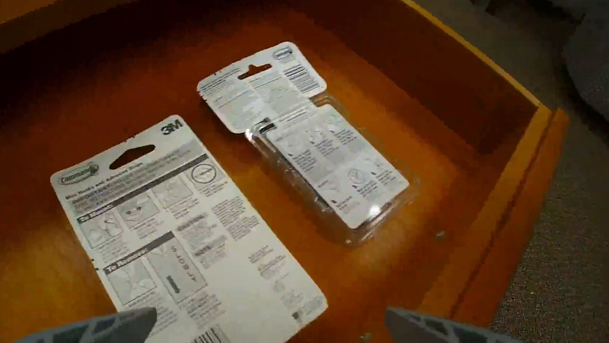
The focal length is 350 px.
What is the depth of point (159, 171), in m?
0.225
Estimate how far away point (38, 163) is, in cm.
23.0
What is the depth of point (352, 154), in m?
0.257
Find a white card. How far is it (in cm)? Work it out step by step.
Location: (174, 239)
Endpoints: (112, 301), (248, 202)
Size in pixels = sqrt((248 - 112)^2 + (301 - 202)^2) = 168 px
Actual size: about 9.8 cm
Depth = focal length * actual size / size in pixels = 350 * 9.8 / 168 = 20.4 cm
